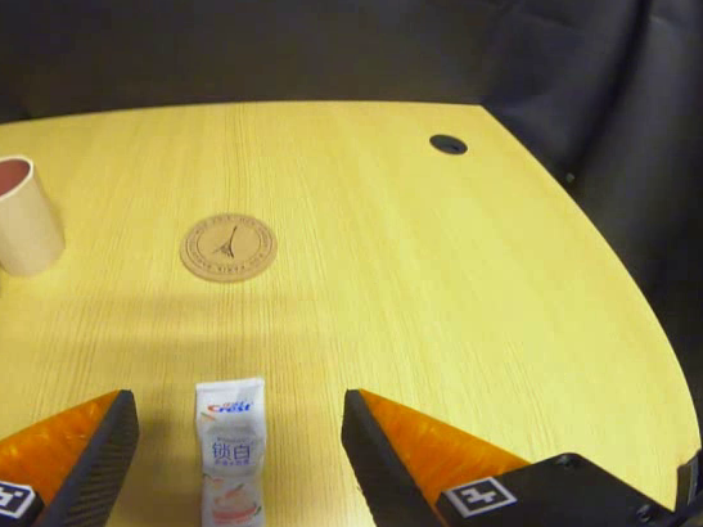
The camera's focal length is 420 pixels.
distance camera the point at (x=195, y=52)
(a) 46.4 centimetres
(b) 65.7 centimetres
(a)
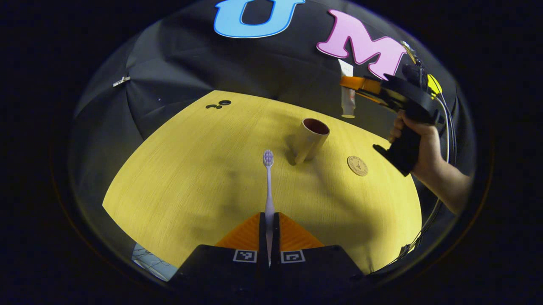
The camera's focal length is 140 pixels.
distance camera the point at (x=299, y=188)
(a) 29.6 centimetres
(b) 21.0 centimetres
(a)
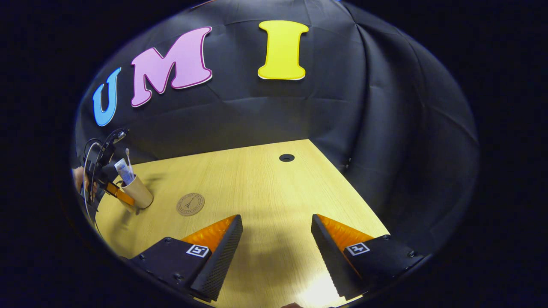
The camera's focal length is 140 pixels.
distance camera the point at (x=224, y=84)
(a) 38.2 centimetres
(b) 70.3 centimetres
(a)
